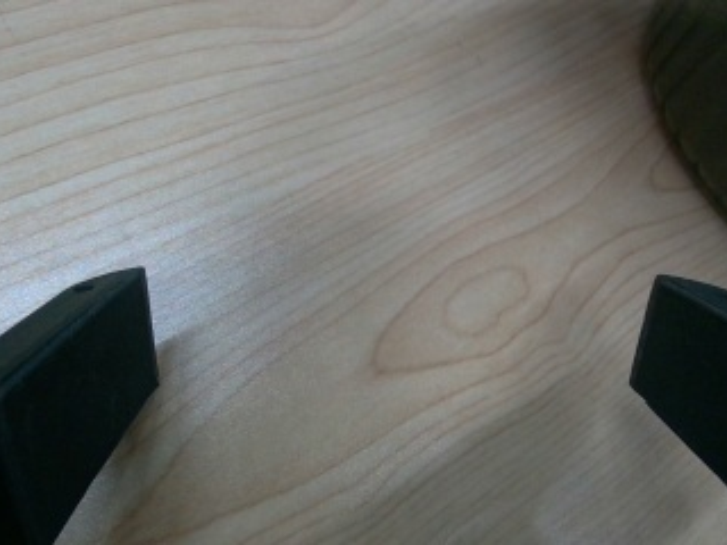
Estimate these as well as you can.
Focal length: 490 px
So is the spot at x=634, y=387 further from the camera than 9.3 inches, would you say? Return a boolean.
False

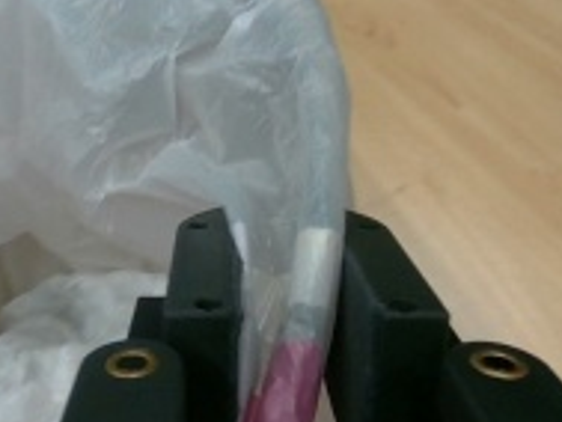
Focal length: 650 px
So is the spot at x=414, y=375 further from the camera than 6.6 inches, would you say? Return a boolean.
False

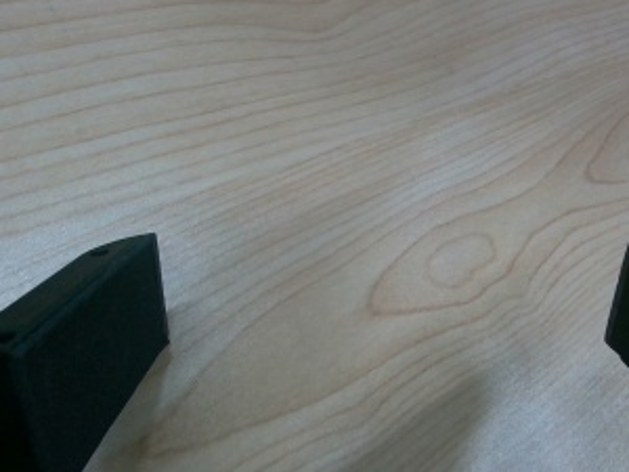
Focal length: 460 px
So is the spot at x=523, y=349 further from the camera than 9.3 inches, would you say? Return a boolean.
False

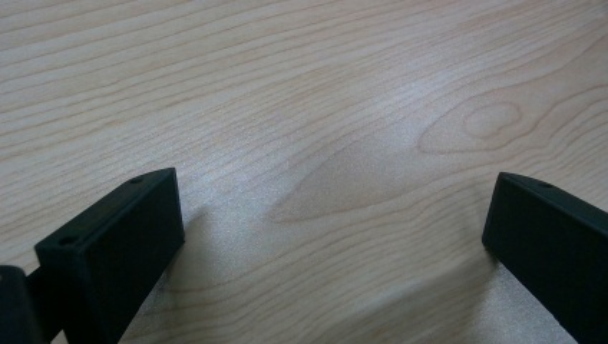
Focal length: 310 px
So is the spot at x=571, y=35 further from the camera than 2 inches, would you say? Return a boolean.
True

